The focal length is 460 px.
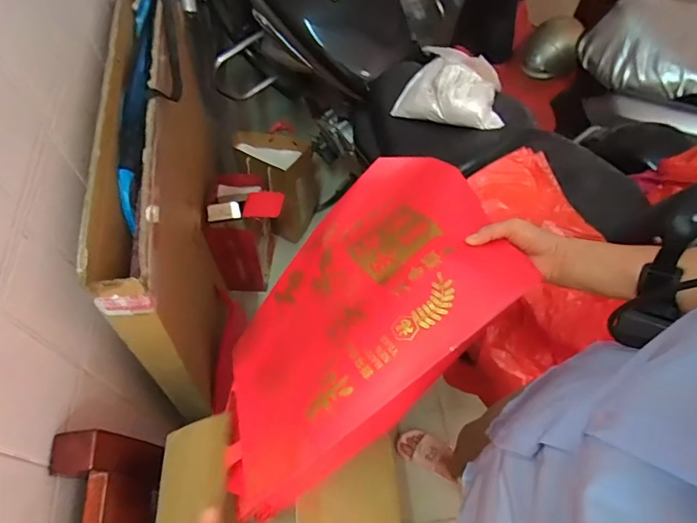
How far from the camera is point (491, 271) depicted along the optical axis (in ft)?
1.766

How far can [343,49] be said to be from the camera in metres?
1.269

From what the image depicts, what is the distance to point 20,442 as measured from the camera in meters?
0.548

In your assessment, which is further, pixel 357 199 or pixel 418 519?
pixel 418 519

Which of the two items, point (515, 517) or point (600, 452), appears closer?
point (600, 452)

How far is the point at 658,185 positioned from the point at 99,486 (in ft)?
3.496

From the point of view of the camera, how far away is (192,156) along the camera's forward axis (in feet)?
4.553

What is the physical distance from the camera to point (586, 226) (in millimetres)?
819

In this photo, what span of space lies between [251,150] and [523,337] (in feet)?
3.543

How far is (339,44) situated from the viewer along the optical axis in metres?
1.267

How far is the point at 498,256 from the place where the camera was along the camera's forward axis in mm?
556

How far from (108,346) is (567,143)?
3.137 ft

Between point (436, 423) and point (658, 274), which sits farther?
point (436, 423)

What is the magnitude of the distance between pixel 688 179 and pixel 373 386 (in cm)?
74.4

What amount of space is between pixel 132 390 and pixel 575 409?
31.25 inches

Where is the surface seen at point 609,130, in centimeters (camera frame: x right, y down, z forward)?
(62.6, -31.2, 110.5)

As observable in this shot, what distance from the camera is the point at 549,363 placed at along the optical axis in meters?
0.846

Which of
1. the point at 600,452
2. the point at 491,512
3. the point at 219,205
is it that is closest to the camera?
the point at 600,452

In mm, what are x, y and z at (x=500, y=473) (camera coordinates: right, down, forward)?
(146, 204, 429)

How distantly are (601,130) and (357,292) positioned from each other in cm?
86.4

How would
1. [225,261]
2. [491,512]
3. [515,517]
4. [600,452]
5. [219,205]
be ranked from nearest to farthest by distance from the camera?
[600,452] → [515,517] → [491,512] → [219,205] → [225,261]

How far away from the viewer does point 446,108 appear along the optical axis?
3.560 ft

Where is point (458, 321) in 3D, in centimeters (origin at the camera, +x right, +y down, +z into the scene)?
(12.2, 6.7, 50.5)
